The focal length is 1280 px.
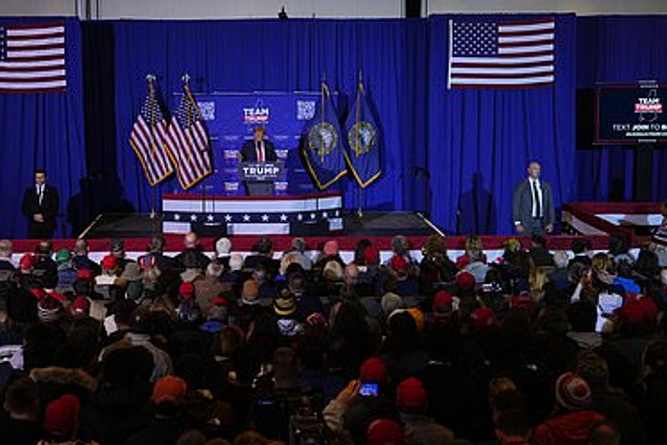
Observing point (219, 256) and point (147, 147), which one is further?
point (147, 147)

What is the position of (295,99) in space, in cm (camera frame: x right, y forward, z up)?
(-62, 2100, 202)

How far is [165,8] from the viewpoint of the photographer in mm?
21738

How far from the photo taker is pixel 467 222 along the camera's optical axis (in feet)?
68.5

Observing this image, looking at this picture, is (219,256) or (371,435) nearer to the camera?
(371,435)

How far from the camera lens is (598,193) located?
21.6m

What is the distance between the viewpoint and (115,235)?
1903cm

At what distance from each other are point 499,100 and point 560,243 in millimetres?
5647

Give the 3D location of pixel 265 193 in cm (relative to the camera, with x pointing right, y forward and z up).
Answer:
(-101, 1901, 43)

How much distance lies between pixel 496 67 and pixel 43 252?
9.41 m

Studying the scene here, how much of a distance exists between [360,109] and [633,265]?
10359 mm

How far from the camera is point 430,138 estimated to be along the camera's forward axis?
67.2ft

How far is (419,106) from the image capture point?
21606 mm

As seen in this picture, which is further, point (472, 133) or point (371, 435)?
point (472, 133)

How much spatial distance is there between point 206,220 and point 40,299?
960 centimetres

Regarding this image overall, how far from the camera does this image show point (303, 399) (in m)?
5.12

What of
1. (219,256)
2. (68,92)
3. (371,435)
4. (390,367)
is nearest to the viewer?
(371,435)

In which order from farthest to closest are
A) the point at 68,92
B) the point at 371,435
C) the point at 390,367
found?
the point at 68,92
the point at 390,367
the point at 371,435

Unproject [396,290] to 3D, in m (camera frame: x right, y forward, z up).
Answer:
(0.52, 10.63, -0.56)

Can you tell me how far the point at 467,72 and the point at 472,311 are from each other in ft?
37.1

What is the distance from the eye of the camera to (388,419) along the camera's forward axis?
5.77 metres

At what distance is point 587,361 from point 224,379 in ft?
6.39

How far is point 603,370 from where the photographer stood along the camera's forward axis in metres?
6.56
